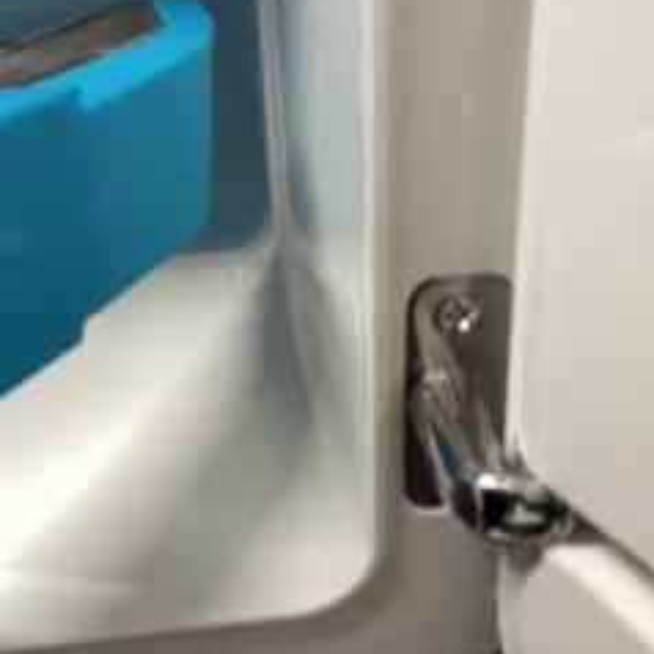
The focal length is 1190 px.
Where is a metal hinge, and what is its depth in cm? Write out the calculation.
Position in the image: (490, 490)
Endpoints: (440, 278), (512, 546)
Size in pixels = sqrt((512 - 440)**2 + (546 - 278)**2) = 278 px
Physical size ~ 2.9 cm
Distance = focal length * physical size / size in pixels = 1190 * 2.9 / 278 = 12.4 cm
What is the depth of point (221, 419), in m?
0.184
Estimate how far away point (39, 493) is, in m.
0.176
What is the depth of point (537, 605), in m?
0.134
